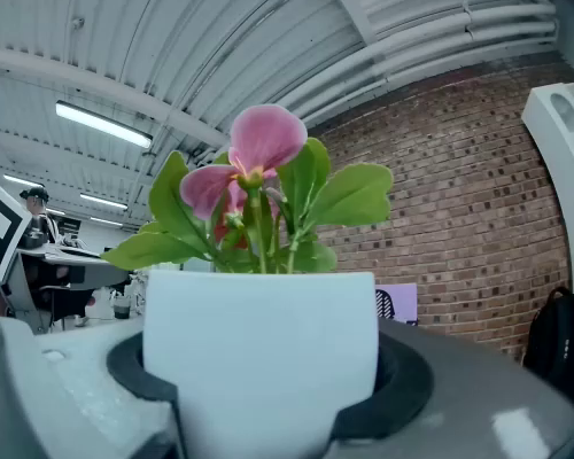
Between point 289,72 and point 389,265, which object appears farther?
point 289,72

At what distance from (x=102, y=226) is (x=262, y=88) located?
5.359m

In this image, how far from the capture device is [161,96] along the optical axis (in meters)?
1.320

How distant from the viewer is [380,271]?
107.7 cm

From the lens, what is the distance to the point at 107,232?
3.318 metres

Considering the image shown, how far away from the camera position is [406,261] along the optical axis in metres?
0.994

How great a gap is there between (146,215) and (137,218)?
1.429 ft

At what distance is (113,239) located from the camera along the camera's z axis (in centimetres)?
342.2

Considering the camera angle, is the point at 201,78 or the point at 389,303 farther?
the point at 201,78

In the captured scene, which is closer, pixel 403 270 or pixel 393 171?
pixel 403 270

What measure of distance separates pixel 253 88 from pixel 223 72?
0.347 meters

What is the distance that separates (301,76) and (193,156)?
6.043ft

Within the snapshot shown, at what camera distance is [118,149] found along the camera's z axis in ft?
6.129

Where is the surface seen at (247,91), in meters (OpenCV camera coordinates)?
(-0.370, -1.450, 1.480)

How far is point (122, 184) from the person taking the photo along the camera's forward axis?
2.748m

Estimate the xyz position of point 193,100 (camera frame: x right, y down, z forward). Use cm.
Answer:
(-99.7, -145.0, 146.8)

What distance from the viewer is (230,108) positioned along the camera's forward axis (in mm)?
1666

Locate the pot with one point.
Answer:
(260, 357)
